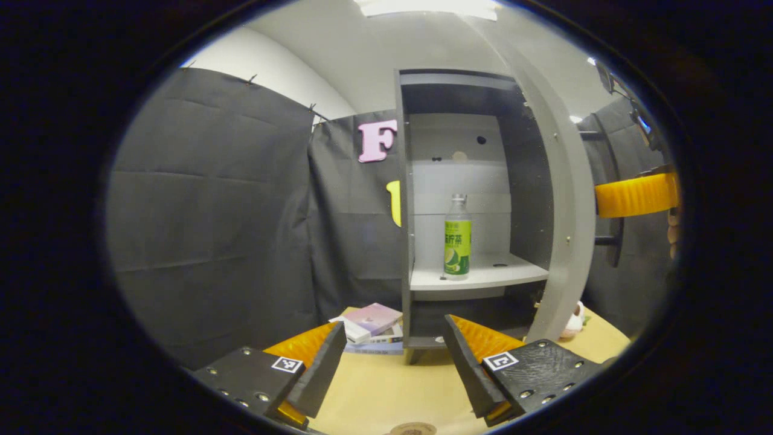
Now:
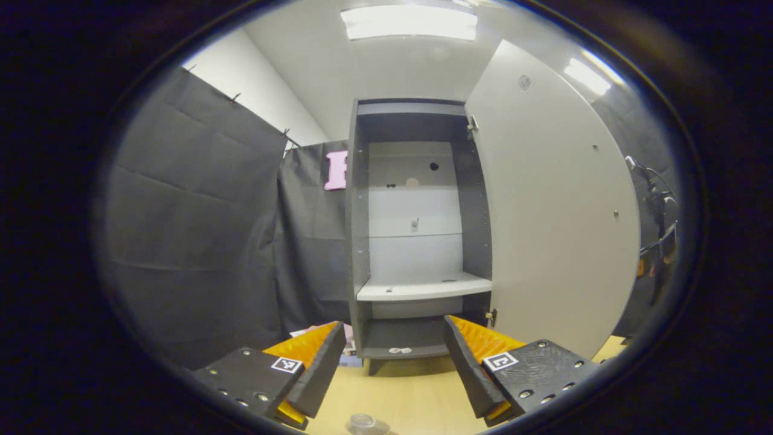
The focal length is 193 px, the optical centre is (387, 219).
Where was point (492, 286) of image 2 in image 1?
[547, 276]
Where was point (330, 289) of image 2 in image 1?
[367, 267]
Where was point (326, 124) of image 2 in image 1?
[352, 97]
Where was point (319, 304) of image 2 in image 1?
[355, 284]
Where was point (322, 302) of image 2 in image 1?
[359, 282]
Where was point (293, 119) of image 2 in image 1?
[318, 94]
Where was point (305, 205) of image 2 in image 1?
[340, 180]
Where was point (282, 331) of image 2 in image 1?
[317, 315]
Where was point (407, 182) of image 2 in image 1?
[454, 155]
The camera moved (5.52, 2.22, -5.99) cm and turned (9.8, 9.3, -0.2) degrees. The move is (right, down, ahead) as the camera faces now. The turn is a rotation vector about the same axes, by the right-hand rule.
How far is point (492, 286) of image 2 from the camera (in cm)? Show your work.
Same point in image 1: (547, 276)
Lens distortion: too large to triangulate
Depth by eye ≈ 43.0 cm
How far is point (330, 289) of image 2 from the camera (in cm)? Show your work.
Same point in image 1: (367, 267)
Lens distortion: too large to triangulate
Depth by eye ≈ 101.2 cm
